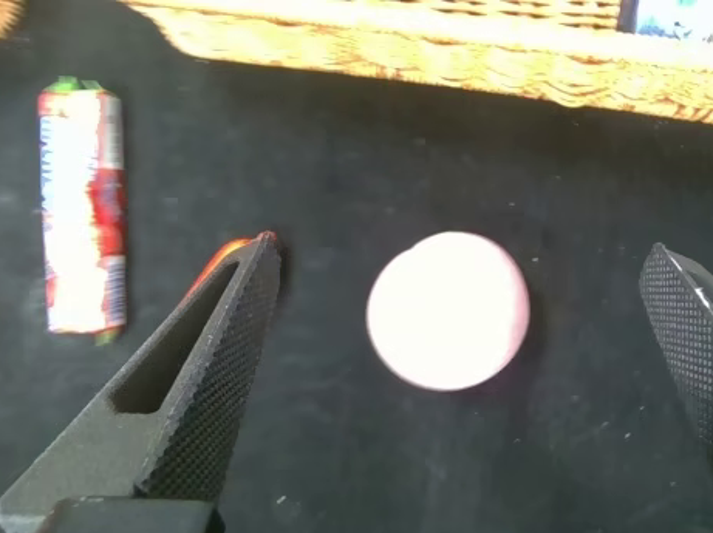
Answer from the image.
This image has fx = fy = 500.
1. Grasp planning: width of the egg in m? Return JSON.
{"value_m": 0.071}
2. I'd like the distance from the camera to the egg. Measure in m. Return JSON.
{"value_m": 0.214}
